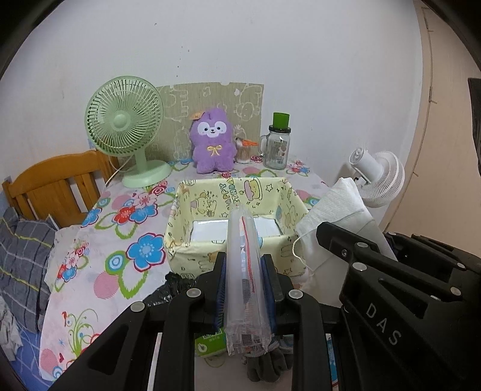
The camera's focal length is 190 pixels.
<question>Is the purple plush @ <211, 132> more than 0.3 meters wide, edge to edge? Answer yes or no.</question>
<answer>No</answer>
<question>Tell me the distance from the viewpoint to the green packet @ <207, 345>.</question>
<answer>0.169 meters</answer>
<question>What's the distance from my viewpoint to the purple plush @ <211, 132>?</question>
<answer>0.534 meters</answer>
